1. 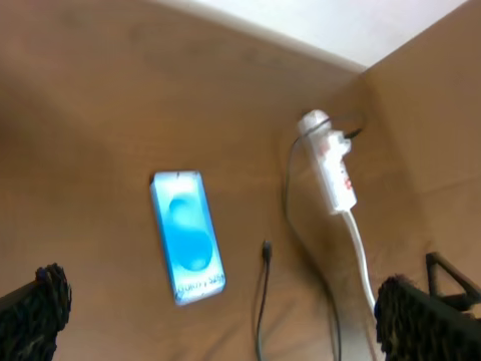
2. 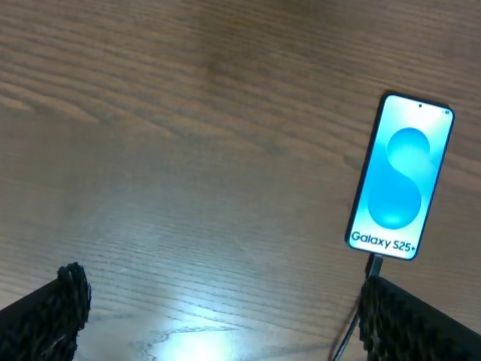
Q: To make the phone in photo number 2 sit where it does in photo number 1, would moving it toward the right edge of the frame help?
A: no
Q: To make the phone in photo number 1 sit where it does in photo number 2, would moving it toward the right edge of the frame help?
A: yes
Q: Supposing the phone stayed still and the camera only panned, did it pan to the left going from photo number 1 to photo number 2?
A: yes
